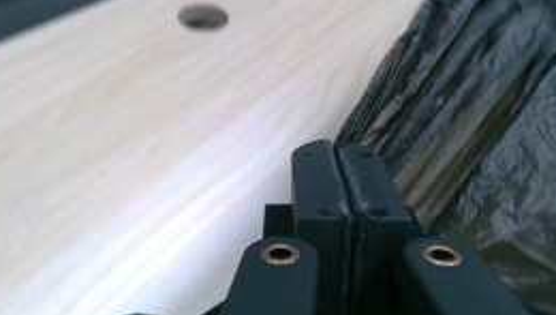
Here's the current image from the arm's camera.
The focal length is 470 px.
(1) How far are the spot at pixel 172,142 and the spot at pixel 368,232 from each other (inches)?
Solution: 11.0
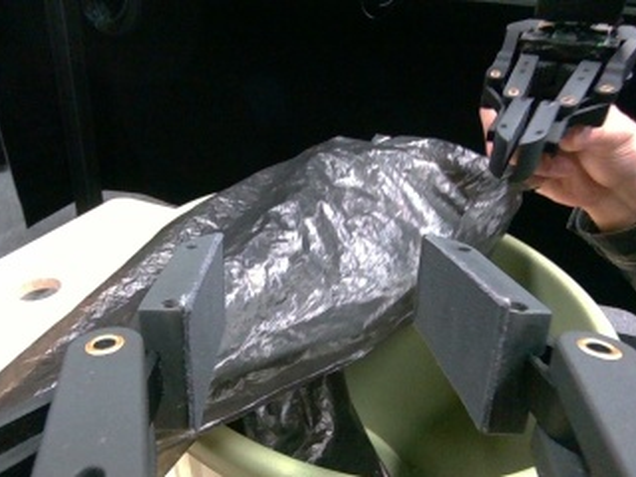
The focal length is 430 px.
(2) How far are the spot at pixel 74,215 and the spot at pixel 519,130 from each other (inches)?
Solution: 76.4
